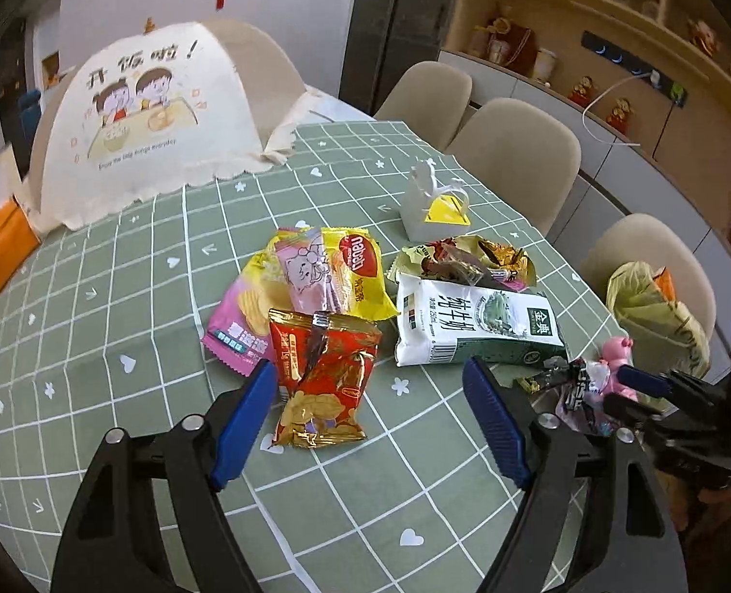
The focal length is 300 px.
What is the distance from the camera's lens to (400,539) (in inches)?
5.35

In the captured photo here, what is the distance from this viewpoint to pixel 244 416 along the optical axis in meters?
0.083

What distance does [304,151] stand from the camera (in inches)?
15.63

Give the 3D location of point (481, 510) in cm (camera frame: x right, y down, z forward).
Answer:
(7.7, 14.6, 15.1)

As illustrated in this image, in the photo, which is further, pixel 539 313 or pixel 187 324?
pixel 539 313

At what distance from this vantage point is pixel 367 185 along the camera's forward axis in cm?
36.0

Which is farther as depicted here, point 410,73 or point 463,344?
point 410,73

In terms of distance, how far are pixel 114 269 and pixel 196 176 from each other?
16.6 centimetres

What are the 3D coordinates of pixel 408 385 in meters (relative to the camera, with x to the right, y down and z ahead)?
(0.031, 0.064, 0.206)

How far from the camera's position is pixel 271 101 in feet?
1.700

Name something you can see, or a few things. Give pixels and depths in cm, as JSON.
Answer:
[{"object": "pink crisp bag", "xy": [238, 323], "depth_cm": 19.0}, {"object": "yellow biscuit packet", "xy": [344, 270], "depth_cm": 24.1}, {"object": "green checked bench", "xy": [130, 289], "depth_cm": 20.8}]

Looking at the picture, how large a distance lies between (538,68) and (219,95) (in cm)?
123.8

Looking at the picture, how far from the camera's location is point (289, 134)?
0.427 metres

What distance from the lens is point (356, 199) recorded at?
1.105 ft

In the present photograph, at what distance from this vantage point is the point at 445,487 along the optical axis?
0.529 ft

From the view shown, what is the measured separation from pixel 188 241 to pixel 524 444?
0.998 feet

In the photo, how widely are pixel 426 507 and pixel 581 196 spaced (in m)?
1.011

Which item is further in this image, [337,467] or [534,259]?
[534,259]
